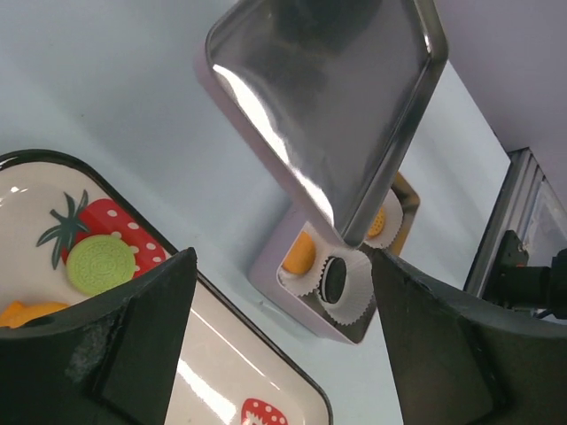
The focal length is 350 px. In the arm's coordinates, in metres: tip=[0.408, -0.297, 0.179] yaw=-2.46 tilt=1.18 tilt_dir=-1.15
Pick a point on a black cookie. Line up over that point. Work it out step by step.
Black cookie: at (335, 277)
Where the gripper would land: (180, 275)
Error right in the picture ≈ 0.147 m
Error up in the picture ≈ -0.001 m
Picture right, in the arm's axes = (cos(yaw), sin(yaw)) = (cos(-2.46), sin(-2.46)) = (-0.777, -0.630)
Picture up, in the arm's axes = (-sin(yaw), cos(yaw)) = (0.630, -0.777)
Move = error right × picture right + error up × picture up = 0.147 × (-0.777, -0.630) + (-0.001) × (0.630, -0.777) = (-0.115, -0.092) m
Goal = tip + move = (0.408, -0.297) + (-0.115, -0.092) = (0.293, -0.389) m
Length of the move = √((-0.115)² + (-0.092)²) = 0.147 m
Lined up before the move (within 0.02 m)? 0.147 ≥ 0.02, so no
